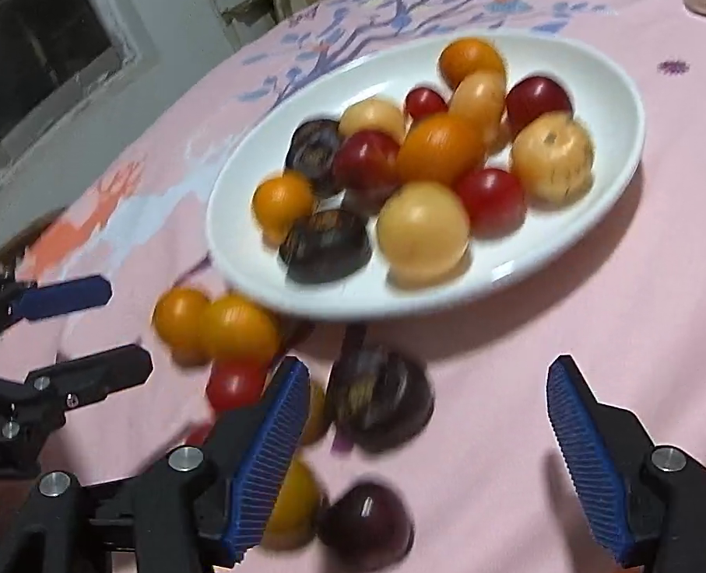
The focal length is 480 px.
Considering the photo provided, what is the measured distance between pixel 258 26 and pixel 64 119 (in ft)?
2.602

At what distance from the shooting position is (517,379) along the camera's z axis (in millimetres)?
172

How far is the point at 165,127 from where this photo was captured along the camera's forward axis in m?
0.514

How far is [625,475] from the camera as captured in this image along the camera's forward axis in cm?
6.8

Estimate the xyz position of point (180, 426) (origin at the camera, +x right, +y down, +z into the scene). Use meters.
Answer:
(-0.087, 0.070, 0.223)

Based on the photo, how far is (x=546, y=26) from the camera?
366mm

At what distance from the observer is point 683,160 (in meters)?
0.204

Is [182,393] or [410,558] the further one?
[182,393]

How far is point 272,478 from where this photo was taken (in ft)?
0.301

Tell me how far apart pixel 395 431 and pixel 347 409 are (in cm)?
1.9

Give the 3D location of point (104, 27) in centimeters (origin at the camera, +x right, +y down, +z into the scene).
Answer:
(-84.0, -79.1, 123.1)

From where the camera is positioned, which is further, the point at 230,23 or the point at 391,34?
the point at 230,23

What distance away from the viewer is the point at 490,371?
0.178 metres

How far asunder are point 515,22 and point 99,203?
1.498ft

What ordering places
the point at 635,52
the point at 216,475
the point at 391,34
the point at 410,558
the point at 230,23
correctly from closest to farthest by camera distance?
the point at 216,475 → the point at 410,558 → the point at 635,52 → the point at 391,34 → the point at 230,23

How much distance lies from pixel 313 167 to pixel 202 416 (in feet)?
0.495

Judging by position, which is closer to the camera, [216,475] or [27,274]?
[216,475]

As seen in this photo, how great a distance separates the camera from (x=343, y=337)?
22.0 centimetres

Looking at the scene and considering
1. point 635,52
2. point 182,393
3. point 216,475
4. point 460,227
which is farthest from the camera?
point 635,52

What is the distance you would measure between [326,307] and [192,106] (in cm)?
44.9

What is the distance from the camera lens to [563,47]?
0.851 ft

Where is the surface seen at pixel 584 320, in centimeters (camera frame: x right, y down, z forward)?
(9.1, 1.5, 17.4)

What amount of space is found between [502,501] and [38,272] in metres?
0.450
